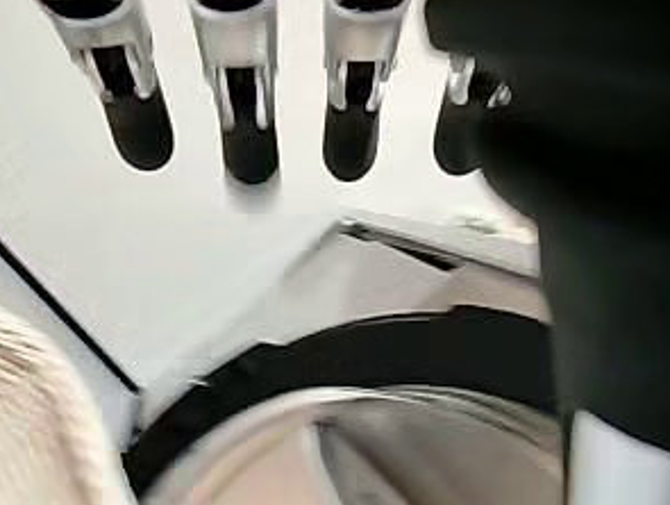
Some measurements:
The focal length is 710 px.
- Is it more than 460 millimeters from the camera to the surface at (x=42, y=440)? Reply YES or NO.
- NO
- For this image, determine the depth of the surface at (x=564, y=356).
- 75 millimeters
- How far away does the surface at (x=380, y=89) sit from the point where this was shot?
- 175 millimeters
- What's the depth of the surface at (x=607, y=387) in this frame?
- 71 millimeters
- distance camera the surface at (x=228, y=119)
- 177 millimeters
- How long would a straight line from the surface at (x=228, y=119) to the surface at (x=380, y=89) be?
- 37 millimeters
